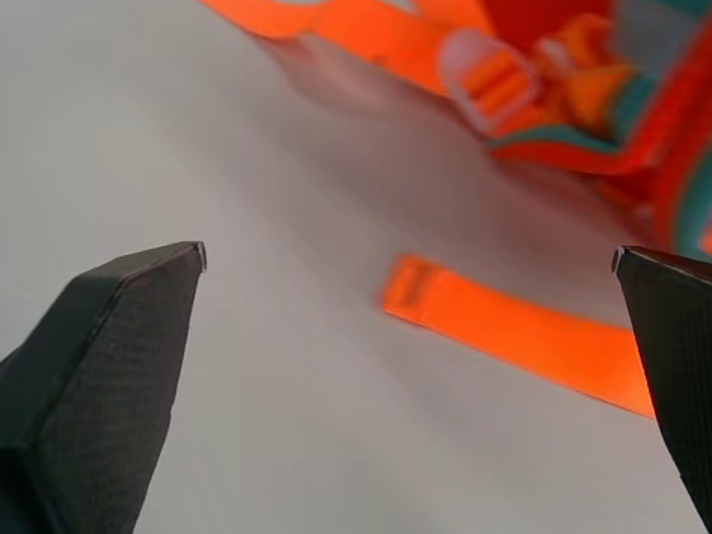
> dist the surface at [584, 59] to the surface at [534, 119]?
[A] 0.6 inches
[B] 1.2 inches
B
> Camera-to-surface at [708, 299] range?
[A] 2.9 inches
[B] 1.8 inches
A
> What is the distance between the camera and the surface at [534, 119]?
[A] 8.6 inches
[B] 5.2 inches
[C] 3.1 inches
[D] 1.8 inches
A
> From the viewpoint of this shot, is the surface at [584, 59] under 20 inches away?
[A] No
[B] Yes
B
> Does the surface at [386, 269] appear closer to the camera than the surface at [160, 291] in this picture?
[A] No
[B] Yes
A
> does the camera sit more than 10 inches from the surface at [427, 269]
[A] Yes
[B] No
B
